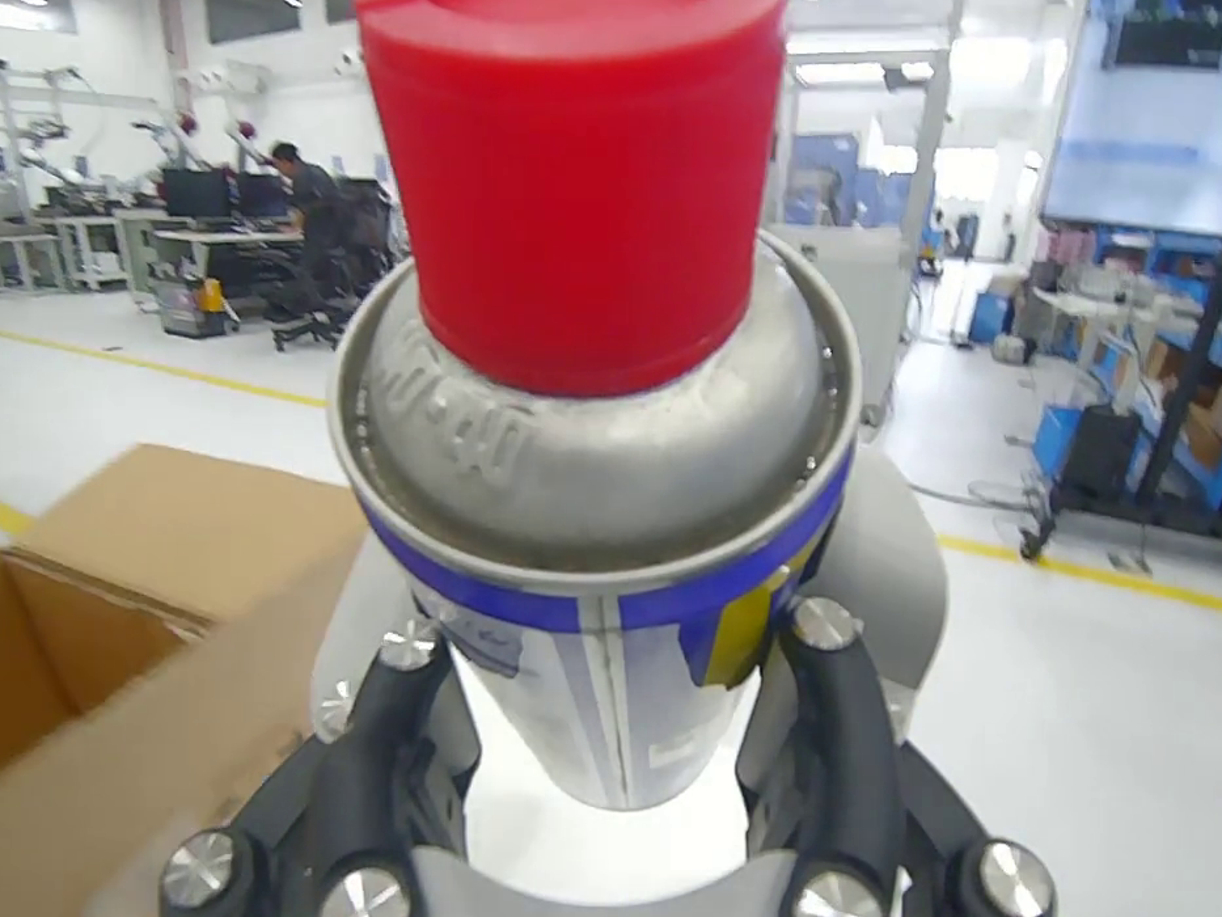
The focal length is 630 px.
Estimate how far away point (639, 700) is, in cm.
8.6
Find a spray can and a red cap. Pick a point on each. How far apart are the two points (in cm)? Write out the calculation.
Spray can: pixel (593, 425), depth: about 5.8 cm
Red cap: pixel (576, 79), depth: about 4.0 cm
Offset in the image plane: about 2.1 cm
Depth offset = 5.8 - 4.0 = 1.8 cm
Straight-line distance = sqrt(offset in the image plane^2 + depth offset^2) = sqrt(2.1^2 + 1.8^2) = 2.8 cm
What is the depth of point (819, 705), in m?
0.077
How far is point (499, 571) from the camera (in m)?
0.061
